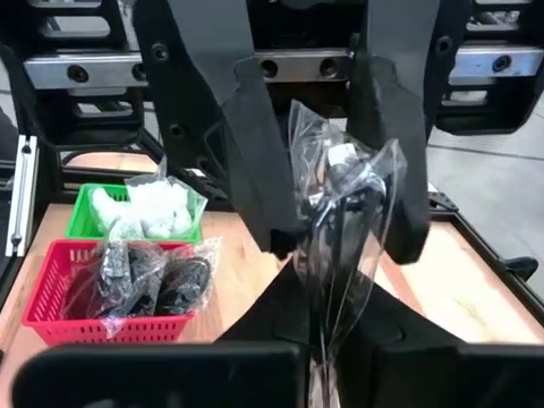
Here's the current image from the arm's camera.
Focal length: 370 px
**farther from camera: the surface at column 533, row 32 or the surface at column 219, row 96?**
the surface at column 533, row 32

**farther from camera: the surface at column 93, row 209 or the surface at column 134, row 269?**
the surface at column 93, row 209

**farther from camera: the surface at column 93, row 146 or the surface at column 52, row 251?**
the surface at column 52, row 251

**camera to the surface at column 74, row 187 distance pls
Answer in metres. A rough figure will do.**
0.56m

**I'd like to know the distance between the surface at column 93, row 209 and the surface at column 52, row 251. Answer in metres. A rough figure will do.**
0.08m

